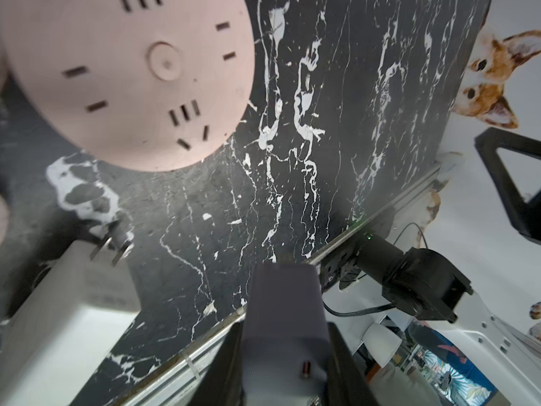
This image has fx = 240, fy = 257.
The spot at pixel <73, 106> and the spot at pixel <362, 54>: which of them is farther from the lens? spot at pixel <362, 54>
The spot at pixel <156, 240> and the spot at pixel <529, 319>: which of them is farther from the lens? spot at pixel <529, 319>
The spot at pixel <262, 389> and the spot at pixel <110, 178>: which of them is farther from the lens? spot at pixel <110, 178>
Please report the distance between the lens and the spot at pixel <126, 367>. I need it in metres. 0.212
distance from the spot at pixel <110, 178> to the spot at pixel <156, 240>? I need it in metres. 0.052
Based on this photo, what's the distance between the spot at pixel <126, 367> and the spot at pixel <262, 389>? I need it in metres. 0.193
